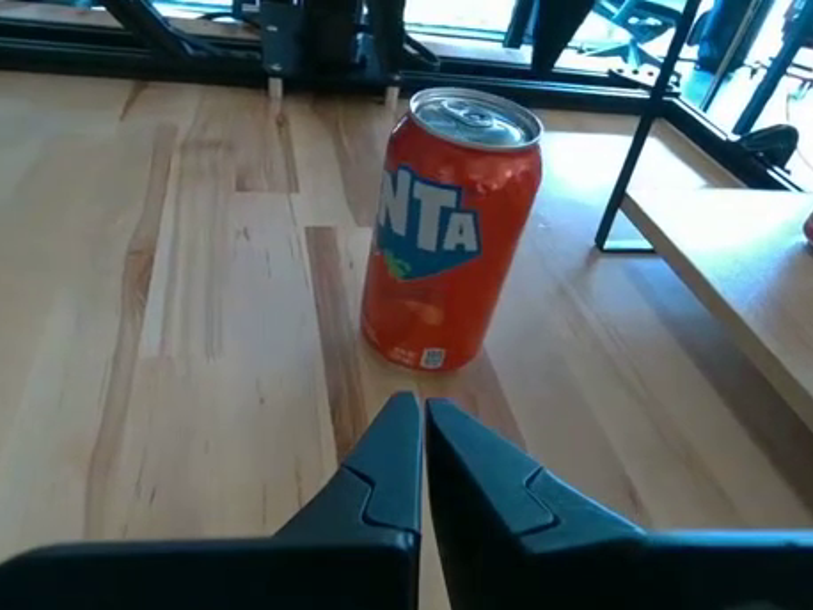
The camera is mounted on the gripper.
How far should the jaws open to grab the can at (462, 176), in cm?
6.2

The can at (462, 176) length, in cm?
13.0

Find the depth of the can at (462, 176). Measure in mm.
219

